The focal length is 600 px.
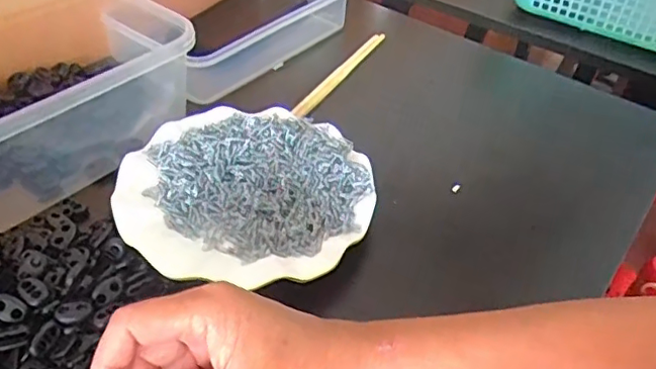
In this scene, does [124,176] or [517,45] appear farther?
[517,45]

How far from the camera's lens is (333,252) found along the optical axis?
396 mm

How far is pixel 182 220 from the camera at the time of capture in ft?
1.412

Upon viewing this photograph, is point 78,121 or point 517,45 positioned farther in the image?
point 517,45

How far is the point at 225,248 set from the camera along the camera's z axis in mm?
417

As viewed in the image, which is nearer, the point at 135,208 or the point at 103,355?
the point at 103,355

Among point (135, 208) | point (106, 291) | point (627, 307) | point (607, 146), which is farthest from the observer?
point (607, 146)

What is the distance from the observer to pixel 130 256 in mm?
392

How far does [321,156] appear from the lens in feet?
1.512

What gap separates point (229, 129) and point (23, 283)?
0.188m

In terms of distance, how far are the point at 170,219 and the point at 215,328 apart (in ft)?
0.560

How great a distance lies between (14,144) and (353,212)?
0.268 metres

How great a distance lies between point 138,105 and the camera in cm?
53.7

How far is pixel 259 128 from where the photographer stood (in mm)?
480

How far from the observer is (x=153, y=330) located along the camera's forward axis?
10.64 inches

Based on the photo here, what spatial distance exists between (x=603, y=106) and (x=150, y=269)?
466 mm

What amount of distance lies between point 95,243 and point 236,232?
9.4 centimetres

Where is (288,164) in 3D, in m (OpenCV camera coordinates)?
(-0.030, -0.015, 0.456)

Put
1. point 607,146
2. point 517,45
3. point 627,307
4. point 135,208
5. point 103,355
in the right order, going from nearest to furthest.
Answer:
point 103,355 → point 627,307 → point 135,208 → point 607,146 → point 517,45

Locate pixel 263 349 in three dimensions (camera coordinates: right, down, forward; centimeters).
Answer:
(-2.9, 7.5, 27.2)

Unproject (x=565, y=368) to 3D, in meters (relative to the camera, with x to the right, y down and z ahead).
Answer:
(0.121, 0.093, 0.303)

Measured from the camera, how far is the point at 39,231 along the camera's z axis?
0.406 meters

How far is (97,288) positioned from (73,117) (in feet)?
0.619
